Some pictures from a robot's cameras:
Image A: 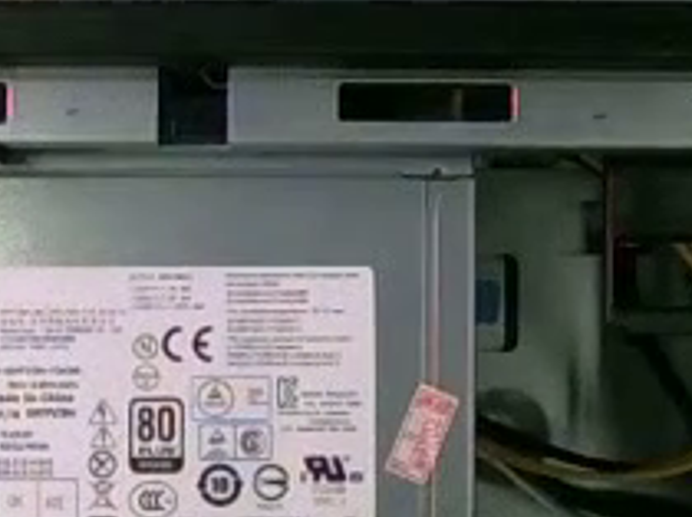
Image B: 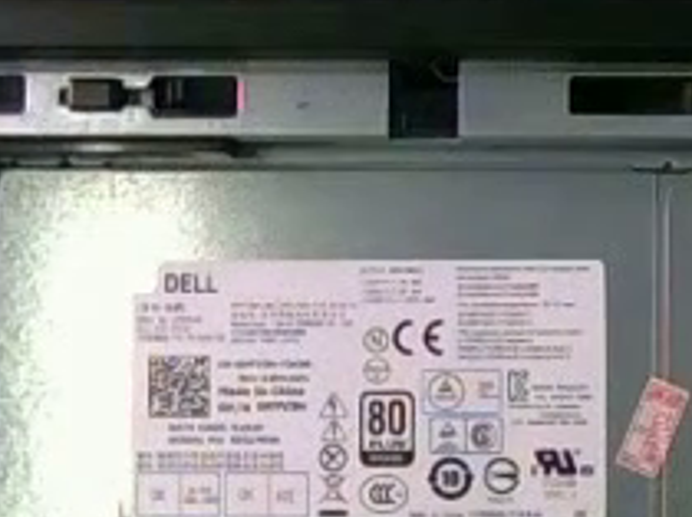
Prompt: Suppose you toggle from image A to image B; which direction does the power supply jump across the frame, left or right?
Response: Right

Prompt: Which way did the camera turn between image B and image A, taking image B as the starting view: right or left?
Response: Right

